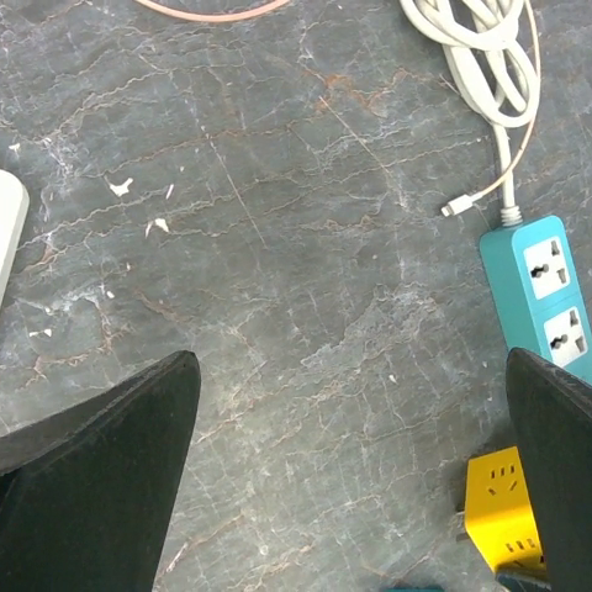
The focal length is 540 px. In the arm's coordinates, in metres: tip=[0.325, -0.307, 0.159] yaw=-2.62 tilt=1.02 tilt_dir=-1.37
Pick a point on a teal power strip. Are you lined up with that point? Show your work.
Teal power strip: pixel (524, 252)
Going straight down, the gripper lands at: (223, 348)
Gap right in the image ≈ 0.182 m
Gap up in the image ≈ 0.057 m
Image right, in the arm's axes = (cos(yaw), sin(yaw)) = (cos(-2.62), sin(-2.62)) = (-0.867, -0.498)
Image up, in the arm's axes = (-sin(yaw), cos(yaw)) = (0.498, -0.867)
Move = gap right · image right + gap up · image up = 0.182 · (-0.867, -0.498) + 0.057 · (0.498, -0.867) = (-0.129, -0.140) m
Target = tip + move = (0.325, -0.307) + (-0.129, -0.140) = (0.196, -0.447) m
Length of the move = √((-0.129)² + (-0.140)²) = 0.190 m
Lined up (within 0.02 m)? 0.190 ≥ 0.02, so no
